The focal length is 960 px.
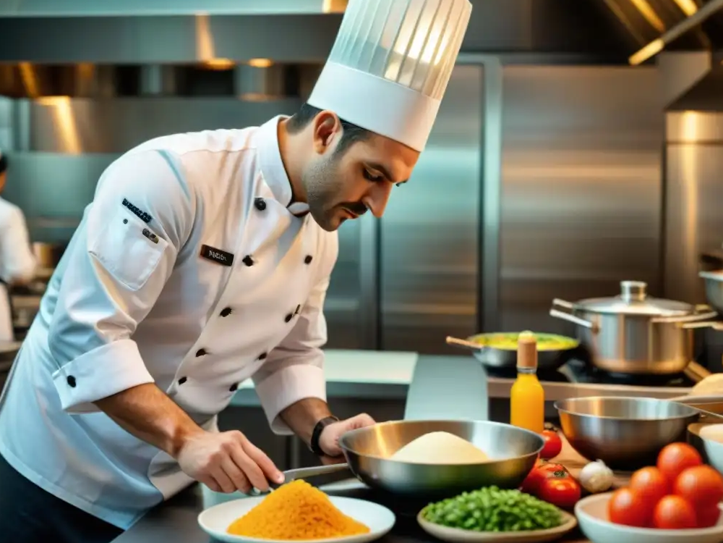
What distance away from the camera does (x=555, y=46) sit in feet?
15.0

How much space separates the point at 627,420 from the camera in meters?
1.61

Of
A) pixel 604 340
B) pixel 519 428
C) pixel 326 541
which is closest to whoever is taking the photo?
pixel 326 541

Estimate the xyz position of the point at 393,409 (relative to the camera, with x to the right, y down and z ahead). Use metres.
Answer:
(0.10, 0.43, 3.02)

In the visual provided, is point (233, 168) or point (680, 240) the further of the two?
point (680, 240)

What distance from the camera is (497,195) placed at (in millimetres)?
4409

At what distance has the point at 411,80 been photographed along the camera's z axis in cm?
176

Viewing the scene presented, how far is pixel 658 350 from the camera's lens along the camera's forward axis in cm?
260

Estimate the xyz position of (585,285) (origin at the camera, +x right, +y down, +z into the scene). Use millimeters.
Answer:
(1029, 65, 4433)

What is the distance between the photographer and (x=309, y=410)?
6.40ft

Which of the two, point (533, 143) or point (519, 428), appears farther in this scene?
point (533, 143)

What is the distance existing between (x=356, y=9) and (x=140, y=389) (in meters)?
0.79

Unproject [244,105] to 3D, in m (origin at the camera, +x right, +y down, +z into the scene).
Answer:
(-0.58, -0.81, 4.73)

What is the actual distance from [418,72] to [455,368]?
5.28 feet

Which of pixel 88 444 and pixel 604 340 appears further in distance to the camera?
pixel 604 340

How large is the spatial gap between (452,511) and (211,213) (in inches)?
29.0

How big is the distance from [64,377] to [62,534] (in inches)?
16.0

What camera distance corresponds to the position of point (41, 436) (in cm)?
187

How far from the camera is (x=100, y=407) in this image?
1602 millimetres

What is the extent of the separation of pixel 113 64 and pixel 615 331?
107 inches

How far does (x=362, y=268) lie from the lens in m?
4.48

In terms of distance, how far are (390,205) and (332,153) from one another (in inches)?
110

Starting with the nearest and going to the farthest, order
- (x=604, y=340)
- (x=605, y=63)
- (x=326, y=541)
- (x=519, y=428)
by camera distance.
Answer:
(x=326, y=541) < (x=519, y=428) < (x=604, y=340) < (x=605, y=63)
